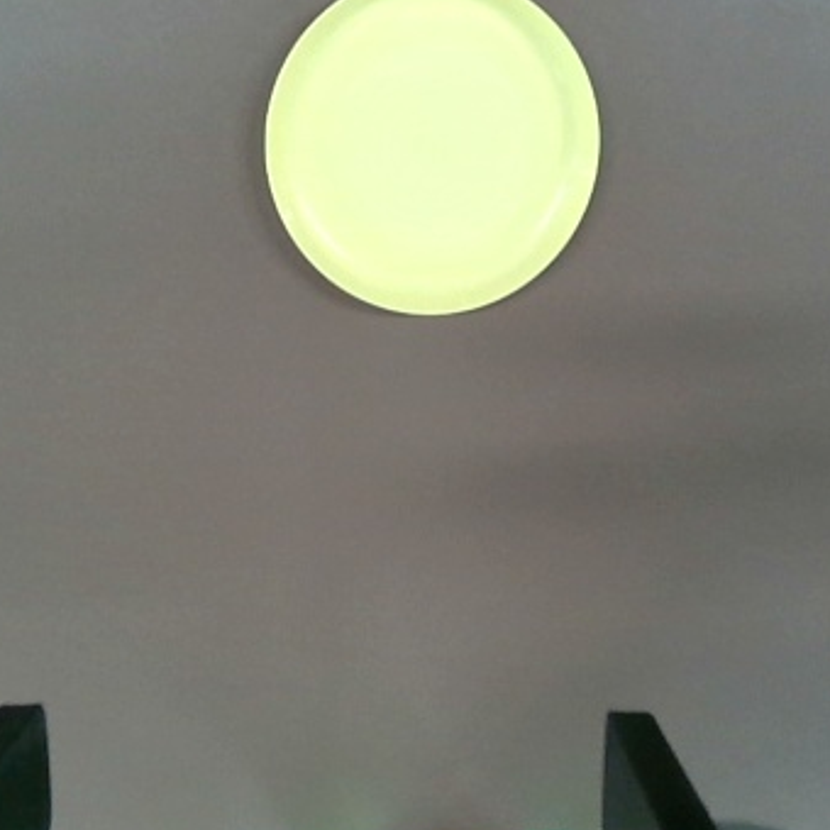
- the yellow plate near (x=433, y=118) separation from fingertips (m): 0.421
